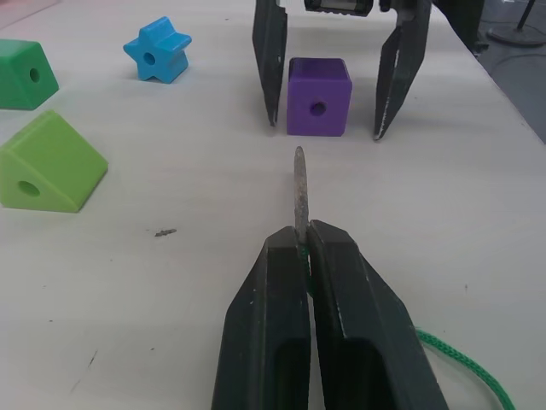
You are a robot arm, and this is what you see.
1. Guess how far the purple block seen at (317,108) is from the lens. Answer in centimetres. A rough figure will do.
Roughly 16 centimetres.
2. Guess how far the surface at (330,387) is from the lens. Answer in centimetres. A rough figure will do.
Roughly 7 centimetres.
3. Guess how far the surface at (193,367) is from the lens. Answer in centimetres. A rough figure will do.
Roughly 9 centimetres.
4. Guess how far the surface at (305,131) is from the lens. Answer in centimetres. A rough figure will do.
Roughly 17 centimetres.
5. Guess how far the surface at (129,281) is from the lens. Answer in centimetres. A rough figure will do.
Roughly 11 centimetres.
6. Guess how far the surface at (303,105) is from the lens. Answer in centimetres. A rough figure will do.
Roughly 16 centimetres.
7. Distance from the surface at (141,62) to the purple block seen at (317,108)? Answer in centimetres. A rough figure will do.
Roughly 12 centimetres.
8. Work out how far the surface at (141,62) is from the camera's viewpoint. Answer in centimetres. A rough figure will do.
Roughly 21 centimetres.
